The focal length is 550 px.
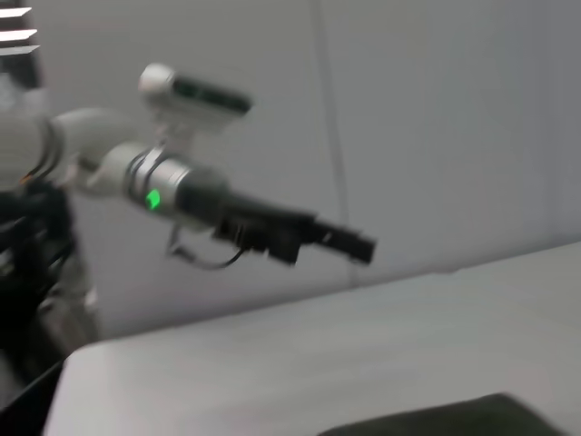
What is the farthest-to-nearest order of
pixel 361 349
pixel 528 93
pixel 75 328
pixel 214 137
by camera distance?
1. pixel 75 328
2. pixel 528 93
3. pixel 214 137
4. pixel 361 349

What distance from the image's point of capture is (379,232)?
0.894m

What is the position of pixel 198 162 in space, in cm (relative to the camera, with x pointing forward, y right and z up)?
(80.7, -14.3, 8.6)

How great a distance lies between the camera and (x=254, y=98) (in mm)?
812

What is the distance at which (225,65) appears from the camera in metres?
0.795

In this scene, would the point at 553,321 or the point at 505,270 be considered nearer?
the point at 553,321

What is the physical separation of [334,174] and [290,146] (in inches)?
3.26

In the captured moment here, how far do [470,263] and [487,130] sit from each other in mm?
226

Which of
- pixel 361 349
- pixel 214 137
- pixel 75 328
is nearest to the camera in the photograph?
pixel 361 349

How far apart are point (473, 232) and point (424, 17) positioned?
0.360 metres

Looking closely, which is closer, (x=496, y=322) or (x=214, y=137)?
(x=496, y=322)

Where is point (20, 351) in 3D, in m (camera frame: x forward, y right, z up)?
(1.608, -0.797, -0.381)

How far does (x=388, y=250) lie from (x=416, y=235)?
0.178 feet

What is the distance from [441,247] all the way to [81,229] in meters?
0.568

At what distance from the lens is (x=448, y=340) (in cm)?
64.9

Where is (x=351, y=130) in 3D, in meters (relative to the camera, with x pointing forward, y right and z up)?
(0.857, 0.087, 0.141)

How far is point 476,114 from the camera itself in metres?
0.911

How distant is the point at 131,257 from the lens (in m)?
0.809

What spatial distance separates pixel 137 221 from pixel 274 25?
348mm

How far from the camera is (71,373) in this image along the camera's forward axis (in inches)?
27.26

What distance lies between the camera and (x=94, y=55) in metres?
0.751

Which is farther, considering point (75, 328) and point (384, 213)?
point (75, 328)

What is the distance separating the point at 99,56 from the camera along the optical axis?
75.3 centimetres
